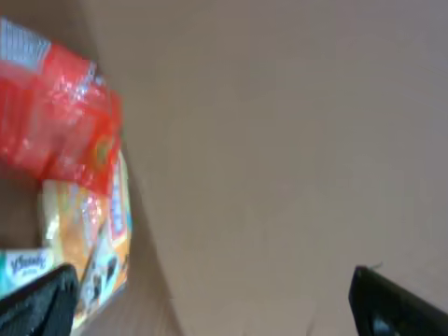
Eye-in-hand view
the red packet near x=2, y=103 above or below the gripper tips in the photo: above
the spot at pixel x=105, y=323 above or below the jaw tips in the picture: below
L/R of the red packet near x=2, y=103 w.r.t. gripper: left
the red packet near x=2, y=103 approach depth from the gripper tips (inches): 4
